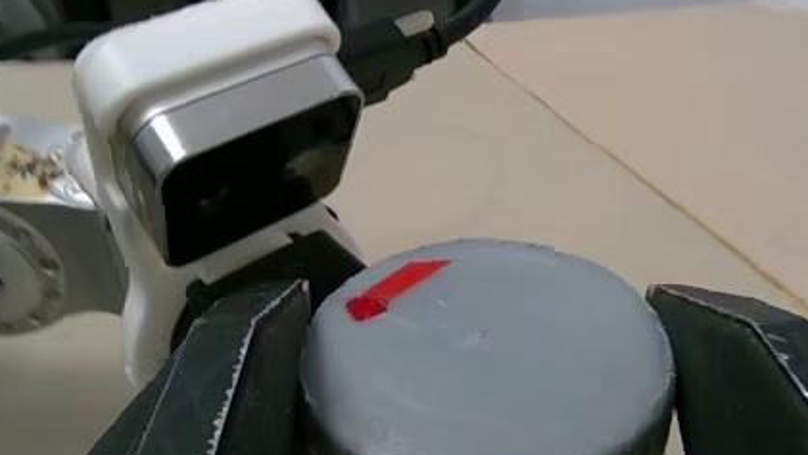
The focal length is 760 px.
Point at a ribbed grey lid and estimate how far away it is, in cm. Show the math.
Location: (490, 373)
Edges: (306, 391), (670, 391)
Apparent size = 670 - 306 = 364 px
True size ≈ 4.3 cm
Depth = focal length × true size / apparent size = 760 × 4.3 / 364 = 9.0 cm
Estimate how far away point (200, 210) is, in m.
0.138
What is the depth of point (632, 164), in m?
0.492
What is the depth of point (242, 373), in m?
0.074
